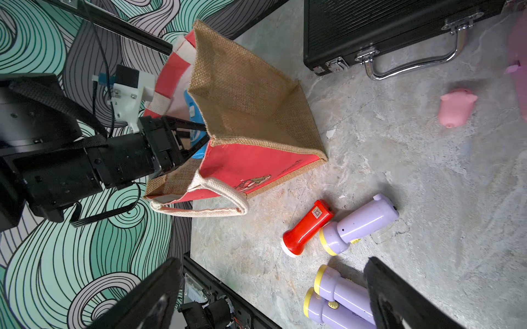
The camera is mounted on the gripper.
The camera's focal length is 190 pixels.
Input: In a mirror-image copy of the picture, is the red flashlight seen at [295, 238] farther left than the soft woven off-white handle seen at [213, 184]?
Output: Yes.
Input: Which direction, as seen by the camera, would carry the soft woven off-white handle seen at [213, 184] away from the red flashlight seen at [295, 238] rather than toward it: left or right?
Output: Left.
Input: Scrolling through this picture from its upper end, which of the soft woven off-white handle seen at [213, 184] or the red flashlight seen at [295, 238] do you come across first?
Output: The soft woven off-white handle.
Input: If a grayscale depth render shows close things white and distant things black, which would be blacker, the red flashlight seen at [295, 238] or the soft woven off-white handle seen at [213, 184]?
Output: The red flashlight.
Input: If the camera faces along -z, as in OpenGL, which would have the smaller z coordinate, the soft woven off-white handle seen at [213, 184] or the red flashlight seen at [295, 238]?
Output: The red flashlight.
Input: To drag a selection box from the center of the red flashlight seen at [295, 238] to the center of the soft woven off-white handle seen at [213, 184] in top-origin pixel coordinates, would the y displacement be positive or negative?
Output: Negative.
